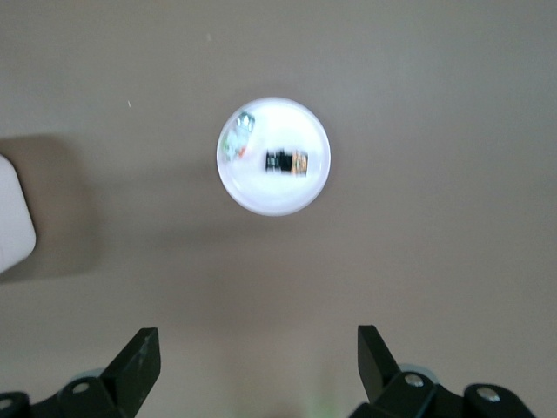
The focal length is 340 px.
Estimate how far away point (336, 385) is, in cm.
66.7
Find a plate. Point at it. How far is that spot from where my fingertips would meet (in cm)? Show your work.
Where the fingertips would meet: pixel (258, 333), depth ≈ 16.4 cm
Plate: pixel (261, 196), depth ≈ 57.4 cm
Forward = object depth - fingertip depth = 57.4 - 16.4 = 41.0 cm
Right of the fingertips ≈ -2.1 cm
Down from the fingertips ≈ -8.4 cm
Straight-line distance = √(forward² + right² + down²) = √(41.0² + (-2.1)² + (-8.4)²) = 41.9 cm
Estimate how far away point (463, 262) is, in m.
0.596
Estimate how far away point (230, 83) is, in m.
0.535
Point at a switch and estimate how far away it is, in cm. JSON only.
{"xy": [286, 162], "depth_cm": 54.9}
